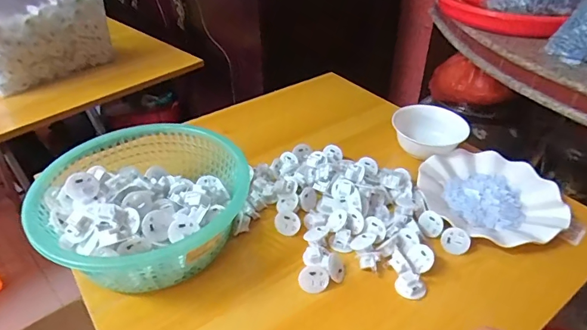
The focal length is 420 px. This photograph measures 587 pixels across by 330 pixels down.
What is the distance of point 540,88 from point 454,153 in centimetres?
25.5

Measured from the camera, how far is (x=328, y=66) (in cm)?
162.9

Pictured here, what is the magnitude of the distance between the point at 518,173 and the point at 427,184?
5.77 inches

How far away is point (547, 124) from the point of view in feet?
3.551

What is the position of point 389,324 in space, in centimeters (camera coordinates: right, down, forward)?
(10.1, 16.9, 44.0)

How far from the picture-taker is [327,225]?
0.525 meters

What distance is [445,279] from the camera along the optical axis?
1.570 feet

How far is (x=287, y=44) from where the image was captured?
59.74 inches

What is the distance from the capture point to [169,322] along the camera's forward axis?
43.7 centimetres

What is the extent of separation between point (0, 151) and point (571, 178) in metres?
1.504

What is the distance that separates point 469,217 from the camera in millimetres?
549

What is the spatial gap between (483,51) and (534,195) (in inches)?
15.46

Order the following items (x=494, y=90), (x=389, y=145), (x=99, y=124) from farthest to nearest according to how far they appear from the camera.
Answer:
(x=99, y=124), (x=494, y=90), (x=389, y=145)

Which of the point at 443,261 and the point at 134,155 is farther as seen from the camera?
the point at 134,155

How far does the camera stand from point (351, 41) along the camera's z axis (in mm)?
1490

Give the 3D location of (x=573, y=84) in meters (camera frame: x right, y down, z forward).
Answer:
(0.457, -0.132, 0.680)

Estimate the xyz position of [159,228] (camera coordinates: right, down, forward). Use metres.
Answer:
(-0.143, 0.068, 0.445)

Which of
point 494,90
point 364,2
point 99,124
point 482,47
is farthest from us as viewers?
point 364,2

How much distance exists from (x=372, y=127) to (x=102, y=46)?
0.650 m

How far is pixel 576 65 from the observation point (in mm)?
742

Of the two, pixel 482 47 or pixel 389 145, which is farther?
pixel 482 47

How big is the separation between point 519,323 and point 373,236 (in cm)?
17.9

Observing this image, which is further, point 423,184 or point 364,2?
point 364,2
